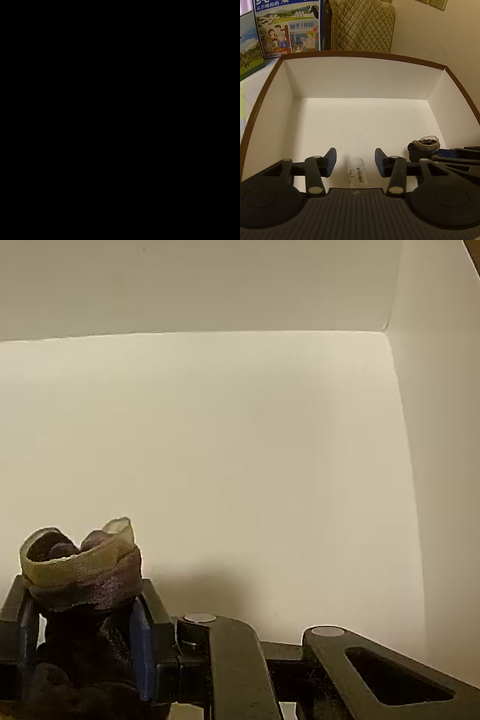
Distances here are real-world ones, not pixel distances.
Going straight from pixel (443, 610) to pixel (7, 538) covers 182mm.
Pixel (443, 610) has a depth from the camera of 201mm.
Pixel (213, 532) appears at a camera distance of 243mm.
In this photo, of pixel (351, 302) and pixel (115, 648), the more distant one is pixel (351, 302).
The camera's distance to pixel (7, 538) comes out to 241mm.
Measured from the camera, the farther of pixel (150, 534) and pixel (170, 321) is pixel (170, 321).
